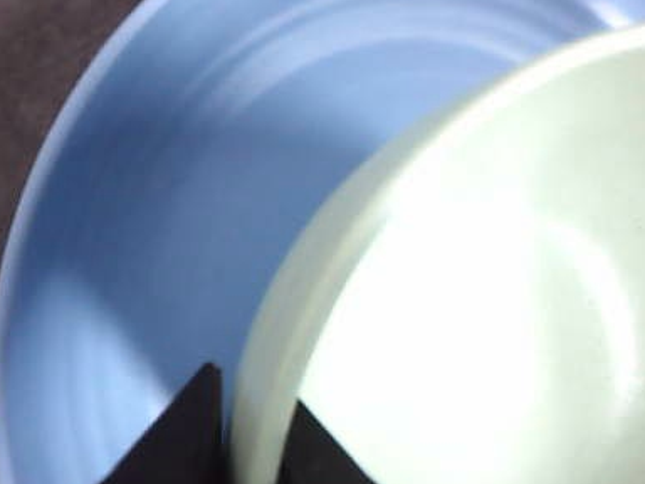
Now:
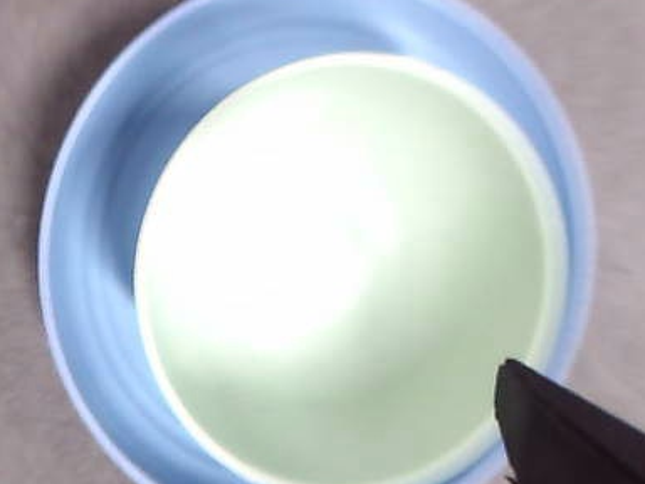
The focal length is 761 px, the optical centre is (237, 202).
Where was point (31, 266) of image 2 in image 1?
out of view
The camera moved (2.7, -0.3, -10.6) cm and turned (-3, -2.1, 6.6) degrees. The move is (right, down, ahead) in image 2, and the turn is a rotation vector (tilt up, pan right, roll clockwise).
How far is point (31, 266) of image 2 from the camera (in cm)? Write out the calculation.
In image 1: out of view, so can't triangulate
Estimated depth ≈ 26.8 cm
